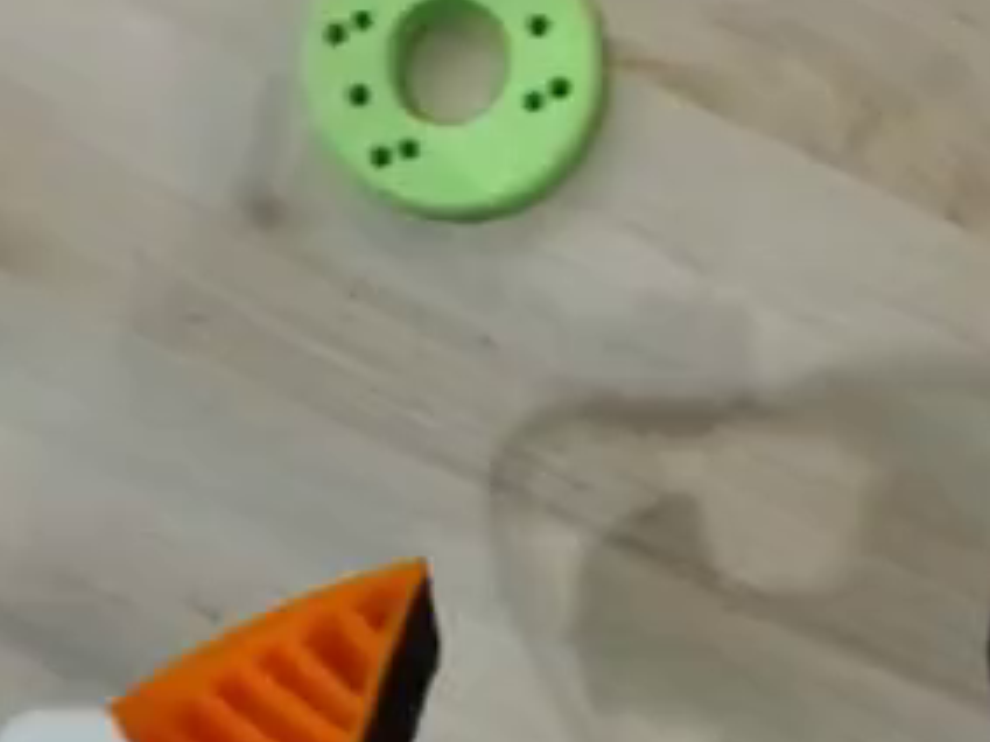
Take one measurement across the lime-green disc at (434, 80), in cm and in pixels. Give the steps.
Actual span ~ 9.1 cm
Opposite edges: (302, 80), (603, 80)
Apparent span = 603 - 302 = 301 px
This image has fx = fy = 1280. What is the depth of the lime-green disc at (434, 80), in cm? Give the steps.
Depth = focal length * actual span / apparent span = 1280 * 9.1 / 301 = 38.7 cm
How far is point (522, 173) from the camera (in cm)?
38.6
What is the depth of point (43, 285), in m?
0.416
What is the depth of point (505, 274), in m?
0.410
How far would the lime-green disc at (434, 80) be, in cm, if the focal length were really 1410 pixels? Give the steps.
Depth = focal length * actual span / apparent span = 1410 * 9.1 / 301 = 42.6 cm
